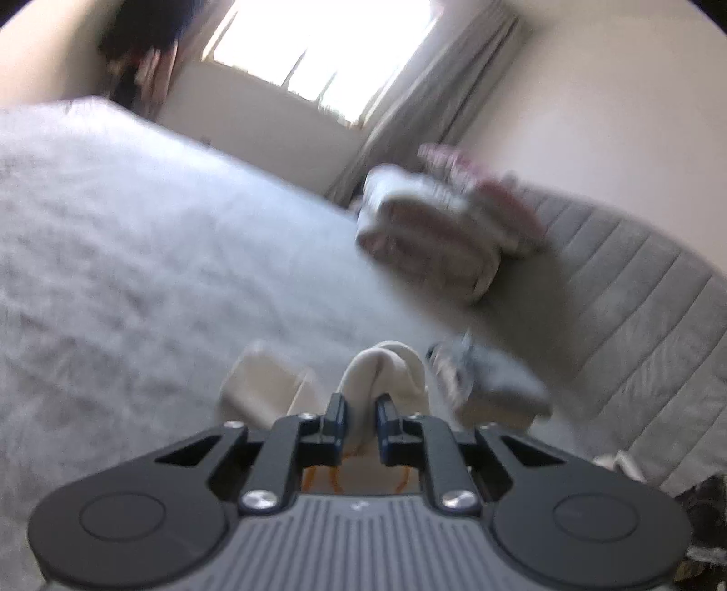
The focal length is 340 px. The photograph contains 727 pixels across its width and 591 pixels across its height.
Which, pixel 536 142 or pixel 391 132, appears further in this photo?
pixel 391 132

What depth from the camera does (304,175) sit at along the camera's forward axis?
2.214 meters

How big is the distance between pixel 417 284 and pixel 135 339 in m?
0.892

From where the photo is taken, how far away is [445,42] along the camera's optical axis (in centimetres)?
178.5

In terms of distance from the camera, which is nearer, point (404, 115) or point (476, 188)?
point (476, 188)

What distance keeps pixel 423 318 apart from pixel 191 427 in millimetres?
643

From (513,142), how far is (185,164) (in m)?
1.709

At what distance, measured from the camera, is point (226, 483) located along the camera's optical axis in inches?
2.83

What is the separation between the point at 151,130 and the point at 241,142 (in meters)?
1.074

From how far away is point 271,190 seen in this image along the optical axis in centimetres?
113.3

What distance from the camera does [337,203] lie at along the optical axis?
2.210 m

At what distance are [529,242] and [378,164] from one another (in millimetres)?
1385

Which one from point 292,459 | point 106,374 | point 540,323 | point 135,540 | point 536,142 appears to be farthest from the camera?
point 536,142

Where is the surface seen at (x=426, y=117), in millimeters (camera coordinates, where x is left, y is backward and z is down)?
(-471, -2039, -1410)

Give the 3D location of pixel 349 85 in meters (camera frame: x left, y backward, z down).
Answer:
(0.071, -2.050, -1.712)

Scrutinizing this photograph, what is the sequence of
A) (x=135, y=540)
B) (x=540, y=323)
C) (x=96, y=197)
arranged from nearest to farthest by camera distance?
1. (x=135, y=540)
2. (x=96, y=197)
3. (x=540, y=323)

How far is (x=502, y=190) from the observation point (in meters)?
0.987

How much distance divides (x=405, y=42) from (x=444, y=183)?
5.408 ft

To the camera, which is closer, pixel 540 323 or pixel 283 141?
pixel 540 323

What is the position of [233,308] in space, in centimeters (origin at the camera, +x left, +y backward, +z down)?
(16.6, -42.5, -1.4)

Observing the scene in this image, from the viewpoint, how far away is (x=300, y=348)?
17.33 inches

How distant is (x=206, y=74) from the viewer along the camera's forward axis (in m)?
1.705

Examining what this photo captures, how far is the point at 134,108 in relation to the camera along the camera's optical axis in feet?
5.177
